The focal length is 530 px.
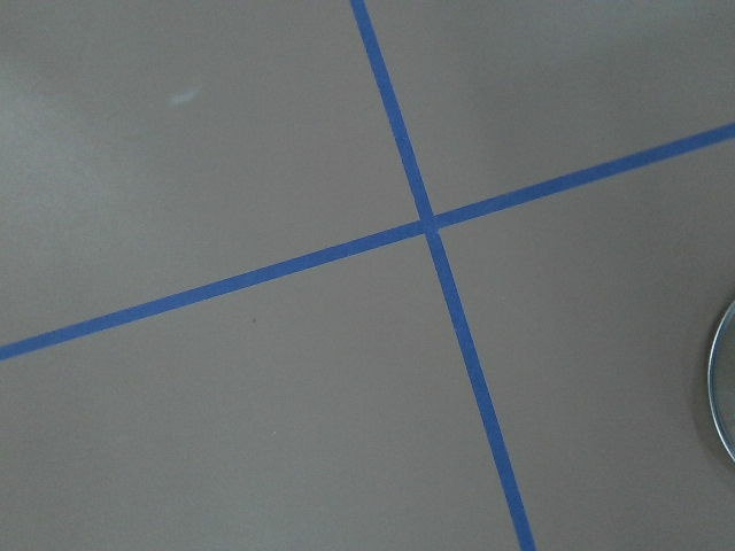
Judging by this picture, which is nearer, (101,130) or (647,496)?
(647,496)

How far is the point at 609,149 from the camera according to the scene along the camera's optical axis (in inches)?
14.79

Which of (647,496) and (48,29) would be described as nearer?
(647,496)

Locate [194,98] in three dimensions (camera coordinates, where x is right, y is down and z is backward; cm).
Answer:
(-12.7, -13.2, -39.1)

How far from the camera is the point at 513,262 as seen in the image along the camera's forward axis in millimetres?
375

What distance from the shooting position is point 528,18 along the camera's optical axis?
0.383 meters

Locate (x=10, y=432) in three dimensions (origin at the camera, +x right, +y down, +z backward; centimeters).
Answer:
(-25.9, 11.2, -38.5)

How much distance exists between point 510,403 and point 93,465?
0.983ft

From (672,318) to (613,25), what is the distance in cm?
21.2

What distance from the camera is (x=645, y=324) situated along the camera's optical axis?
36.9cm

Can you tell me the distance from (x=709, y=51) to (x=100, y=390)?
498mm

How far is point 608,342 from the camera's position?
1.212 feet

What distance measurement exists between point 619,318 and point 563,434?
0.089m

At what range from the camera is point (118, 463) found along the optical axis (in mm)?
380

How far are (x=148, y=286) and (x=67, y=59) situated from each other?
0.183m

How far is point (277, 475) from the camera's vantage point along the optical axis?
37.5 centimetres

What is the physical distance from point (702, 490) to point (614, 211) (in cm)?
20.0

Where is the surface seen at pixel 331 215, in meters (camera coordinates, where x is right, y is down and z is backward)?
(-0.026, -0.045, -0.382)

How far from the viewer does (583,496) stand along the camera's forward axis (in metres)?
0.365

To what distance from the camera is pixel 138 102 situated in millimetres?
393
